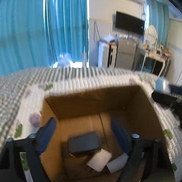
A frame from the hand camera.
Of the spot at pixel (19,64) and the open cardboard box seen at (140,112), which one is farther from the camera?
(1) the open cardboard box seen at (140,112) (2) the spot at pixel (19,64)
2
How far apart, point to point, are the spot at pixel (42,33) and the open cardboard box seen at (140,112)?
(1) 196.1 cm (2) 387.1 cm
1
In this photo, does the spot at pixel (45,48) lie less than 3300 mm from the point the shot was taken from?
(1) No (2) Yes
2
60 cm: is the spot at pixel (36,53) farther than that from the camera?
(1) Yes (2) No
1
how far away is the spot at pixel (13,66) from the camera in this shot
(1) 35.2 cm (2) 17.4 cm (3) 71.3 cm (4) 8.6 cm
3
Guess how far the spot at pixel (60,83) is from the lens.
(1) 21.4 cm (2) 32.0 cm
2
